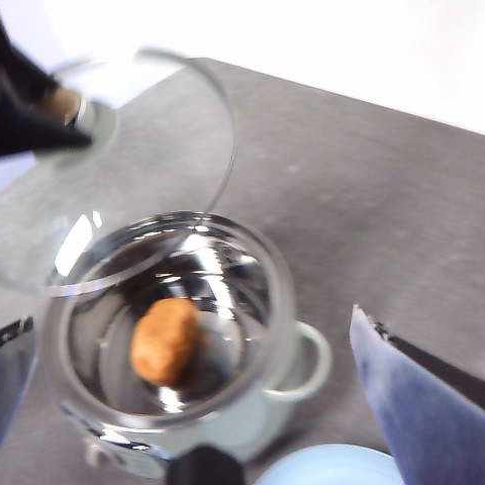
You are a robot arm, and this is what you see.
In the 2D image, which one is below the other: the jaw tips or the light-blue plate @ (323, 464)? the light-blue plate @ (323, 464)
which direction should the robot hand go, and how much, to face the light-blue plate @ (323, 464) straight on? 114 millimetres to the right, 266 millimetres down
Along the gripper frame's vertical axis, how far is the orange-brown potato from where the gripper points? 167 millimetres down
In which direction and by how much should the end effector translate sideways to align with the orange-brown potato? 30 millimetres to the left
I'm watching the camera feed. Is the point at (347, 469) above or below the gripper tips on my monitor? below
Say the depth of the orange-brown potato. 434 millimetres
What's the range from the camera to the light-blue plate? 415 millimetres
